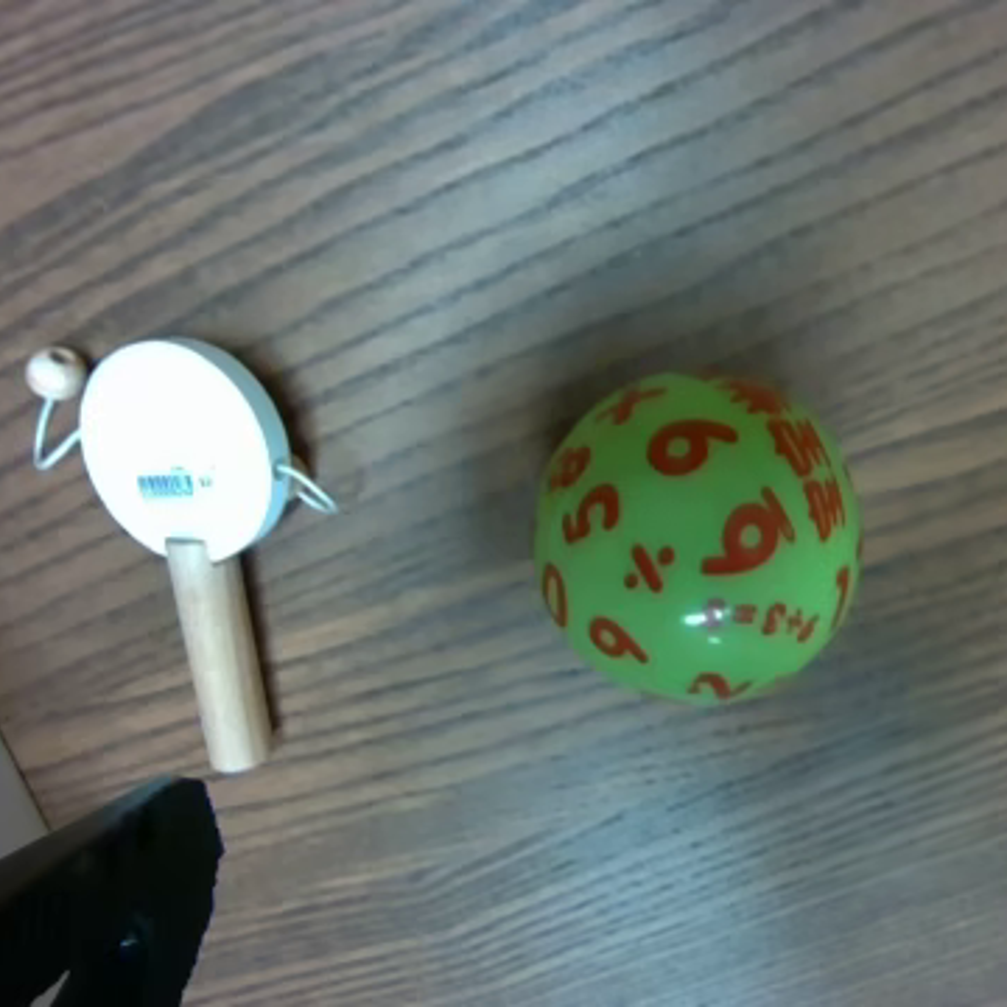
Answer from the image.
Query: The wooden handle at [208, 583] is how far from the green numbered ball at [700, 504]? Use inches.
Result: About 4.8 in.
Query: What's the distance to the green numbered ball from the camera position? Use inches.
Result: About 6.0 in.
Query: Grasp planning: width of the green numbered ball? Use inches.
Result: About 2.3 in.
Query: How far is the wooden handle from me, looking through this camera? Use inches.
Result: About 8.1 in.
